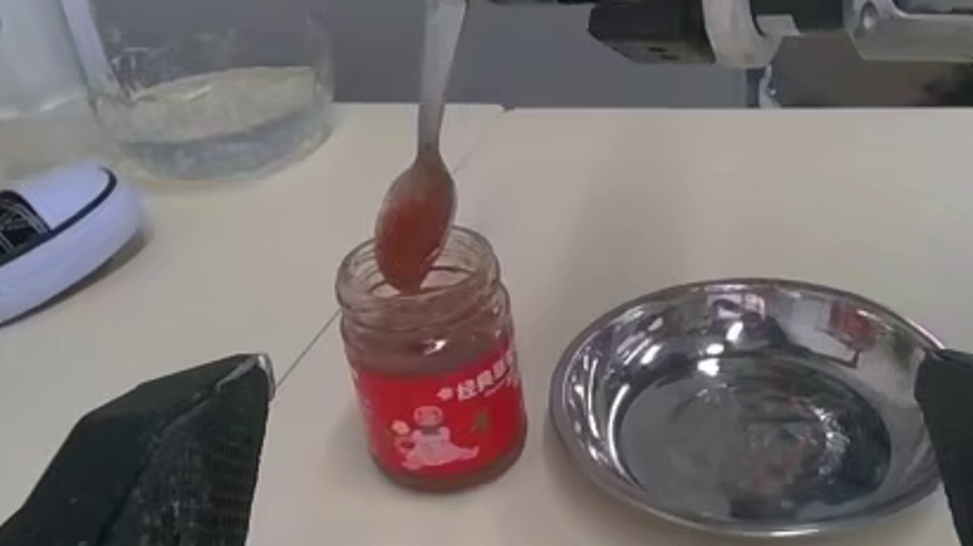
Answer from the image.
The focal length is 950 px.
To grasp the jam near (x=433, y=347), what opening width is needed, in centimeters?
5 centimeters
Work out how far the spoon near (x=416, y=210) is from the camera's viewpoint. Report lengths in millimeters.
279 millimeters
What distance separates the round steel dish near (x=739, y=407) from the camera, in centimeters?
34 centimeters
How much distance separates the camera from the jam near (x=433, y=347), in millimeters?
289 millimeters
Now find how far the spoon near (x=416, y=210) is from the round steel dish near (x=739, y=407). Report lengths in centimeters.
14 centimeters
